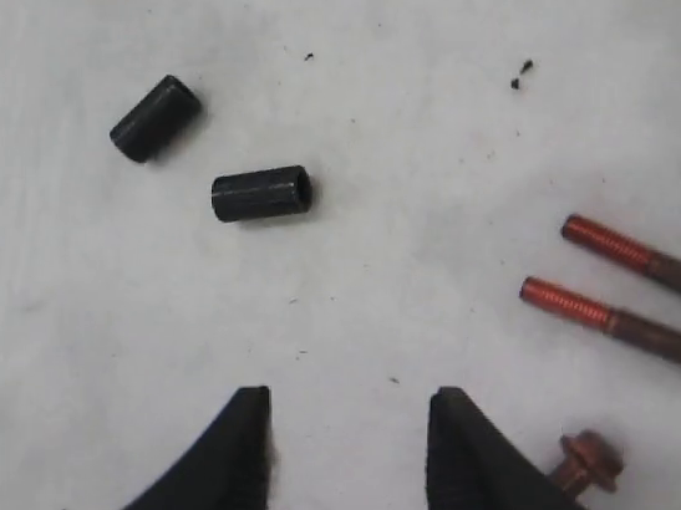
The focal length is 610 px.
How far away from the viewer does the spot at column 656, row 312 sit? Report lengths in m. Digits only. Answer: 0.188
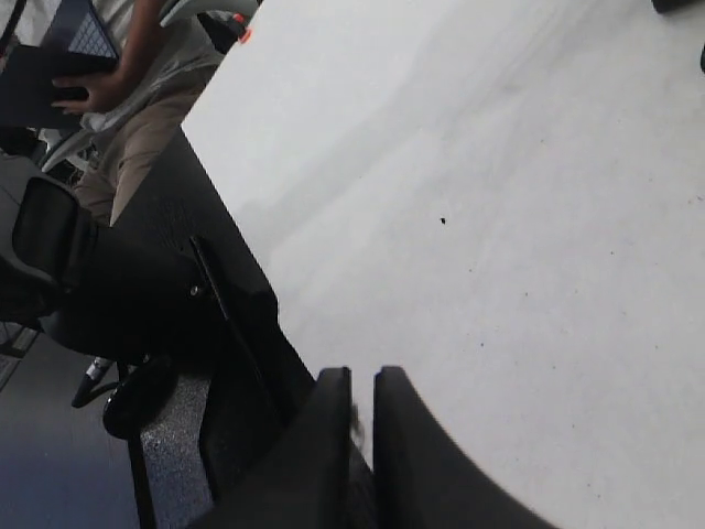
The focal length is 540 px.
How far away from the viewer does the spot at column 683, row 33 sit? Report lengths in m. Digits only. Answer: 0.240
